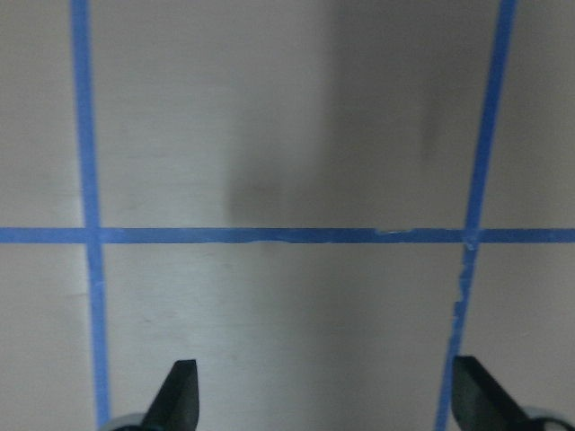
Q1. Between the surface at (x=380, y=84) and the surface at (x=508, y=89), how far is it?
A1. 7.9 cm

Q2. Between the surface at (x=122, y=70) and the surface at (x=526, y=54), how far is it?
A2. 23.9 cm

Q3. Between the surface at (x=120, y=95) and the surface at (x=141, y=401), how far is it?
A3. 20.6 cm

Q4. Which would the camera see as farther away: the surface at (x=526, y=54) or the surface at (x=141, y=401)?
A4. The surface at (x=141, y=401)

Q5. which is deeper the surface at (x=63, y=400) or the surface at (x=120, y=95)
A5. The surface at (x=63, y=400)

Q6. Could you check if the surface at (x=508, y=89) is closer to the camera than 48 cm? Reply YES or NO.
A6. YES

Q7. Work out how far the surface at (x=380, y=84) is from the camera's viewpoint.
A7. 24.9 cm

